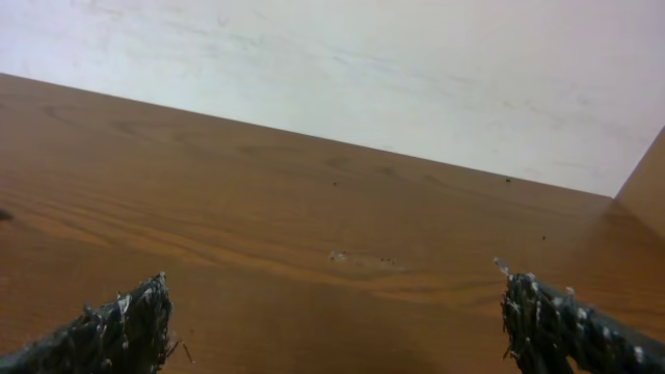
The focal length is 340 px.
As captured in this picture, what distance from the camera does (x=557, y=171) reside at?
2.058ft

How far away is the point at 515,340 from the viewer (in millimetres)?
84

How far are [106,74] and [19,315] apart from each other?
475 millimetres

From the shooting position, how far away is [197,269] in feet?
1.005

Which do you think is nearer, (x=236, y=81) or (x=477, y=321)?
(x=477, y=321)

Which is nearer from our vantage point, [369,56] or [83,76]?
[369,56]

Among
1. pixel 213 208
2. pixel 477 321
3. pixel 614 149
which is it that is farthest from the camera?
pixel 614 149

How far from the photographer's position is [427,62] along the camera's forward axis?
0.543 m

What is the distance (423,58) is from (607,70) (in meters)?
0.303

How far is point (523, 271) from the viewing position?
15.53 inches

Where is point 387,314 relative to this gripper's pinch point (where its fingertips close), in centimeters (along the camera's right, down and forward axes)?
(5.2, 8.1, 20.9)

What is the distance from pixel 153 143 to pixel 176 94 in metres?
0.148

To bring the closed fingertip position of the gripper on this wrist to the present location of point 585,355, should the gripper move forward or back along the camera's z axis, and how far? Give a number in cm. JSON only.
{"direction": "back", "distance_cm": 3.5}

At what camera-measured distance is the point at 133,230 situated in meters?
0.331

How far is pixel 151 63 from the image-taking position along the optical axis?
56.4cm

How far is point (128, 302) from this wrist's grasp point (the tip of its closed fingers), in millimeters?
51

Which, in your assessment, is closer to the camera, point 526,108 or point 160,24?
point 160,24

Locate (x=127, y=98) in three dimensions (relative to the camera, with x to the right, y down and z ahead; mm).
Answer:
(-361, -156, 597)

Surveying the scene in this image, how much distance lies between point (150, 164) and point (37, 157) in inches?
4.82

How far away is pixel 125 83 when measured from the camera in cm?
58.6

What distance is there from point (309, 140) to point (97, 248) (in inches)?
14.29

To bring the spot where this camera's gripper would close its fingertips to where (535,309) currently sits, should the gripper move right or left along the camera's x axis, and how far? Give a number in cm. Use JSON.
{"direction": "right", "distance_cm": 5.0}

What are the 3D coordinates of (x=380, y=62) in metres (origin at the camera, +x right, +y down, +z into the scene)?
(0.083, -0.198, 0.544)

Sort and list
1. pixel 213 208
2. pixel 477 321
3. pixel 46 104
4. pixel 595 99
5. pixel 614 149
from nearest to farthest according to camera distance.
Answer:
pixel 477 321
pixel 213 208
pixel 46 104
pixel 595 99
pixel 614 149

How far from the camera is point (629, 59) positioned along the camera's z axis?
1.761 ft

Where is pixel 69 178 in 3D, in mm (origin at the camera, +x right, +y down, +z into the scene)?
(-296, -8, 379)

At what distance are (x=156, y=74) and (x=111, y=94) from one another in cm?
10.0
